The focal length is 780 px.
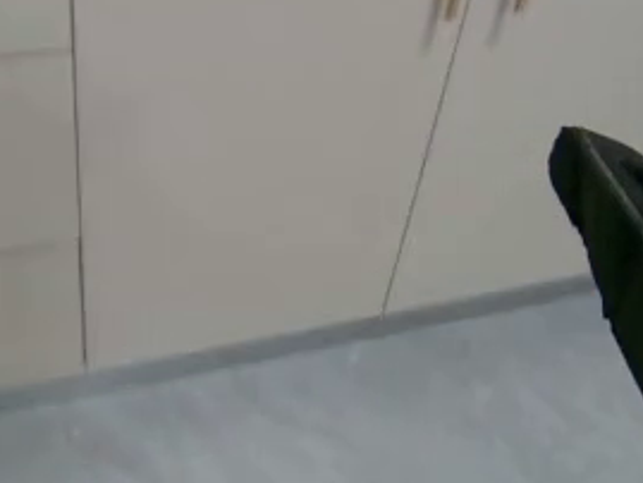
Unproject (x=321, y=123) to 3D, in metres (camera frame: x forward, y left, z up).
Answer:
(0.830, 0.002, 0.126)

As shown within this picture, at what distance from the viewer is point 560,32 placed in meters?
0.89

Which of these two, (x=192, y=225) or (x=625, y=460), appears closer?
(x=192, y=225)

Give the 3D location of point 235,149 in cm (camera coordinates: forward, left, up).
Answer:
(80.0, 9.0, 9.5)

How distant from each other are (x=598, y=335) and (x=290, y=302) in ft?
1.81

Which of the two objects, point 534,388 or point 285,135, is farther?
point 534,388

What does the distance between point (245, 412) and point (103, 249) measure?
1.214ft

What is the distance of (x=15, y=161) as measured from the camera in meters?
0.70

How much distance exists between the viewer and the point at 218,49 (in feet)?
2.33

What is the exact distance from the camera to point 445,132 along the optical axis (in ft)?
3.04

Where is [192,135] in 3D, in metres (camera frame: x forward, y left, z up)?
(0.765, 0.129, 0.106)

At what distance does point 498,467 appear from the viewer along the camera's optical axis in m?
1.11

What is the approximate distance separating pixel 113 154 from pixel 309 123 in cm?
21.0

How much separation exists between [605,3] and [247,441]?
27.14 inches

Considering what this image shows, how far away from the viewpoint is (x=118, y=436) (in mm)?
1028

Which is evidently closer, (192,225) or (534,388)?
(192,225)

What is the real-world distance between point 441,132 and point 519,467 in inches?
18.94

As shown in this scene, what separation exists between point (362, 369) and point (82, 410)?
1.327ft

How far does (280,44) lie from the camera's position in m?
0.74

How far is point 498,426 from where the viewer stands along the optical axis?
3.791ft

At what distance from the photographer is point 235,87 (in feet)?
2.45
